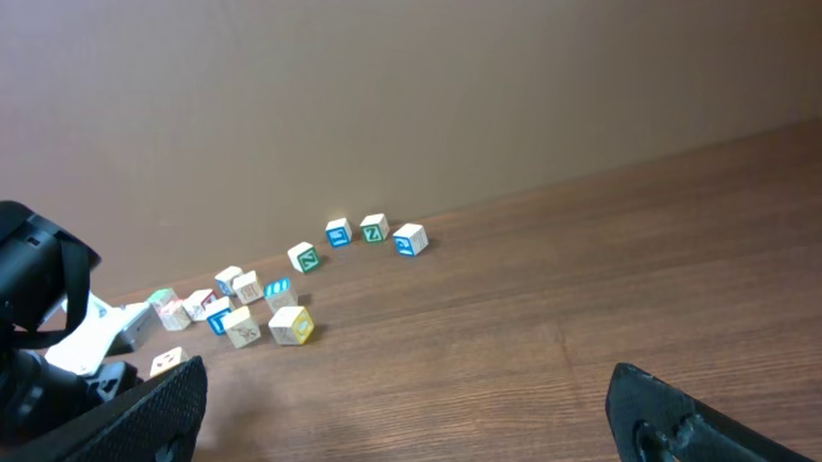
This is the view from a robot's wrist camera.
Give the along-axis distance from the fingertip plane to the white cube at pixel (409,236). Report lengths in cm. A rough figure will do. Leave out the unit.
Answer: 40
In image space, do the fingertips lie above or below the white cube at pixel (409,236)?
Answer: below
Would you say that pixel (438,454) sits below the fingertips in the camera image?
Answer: yes
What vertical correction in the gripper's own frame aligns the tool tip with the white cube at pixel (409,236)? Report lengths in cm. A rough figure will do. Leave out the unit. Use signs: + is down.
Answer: 16
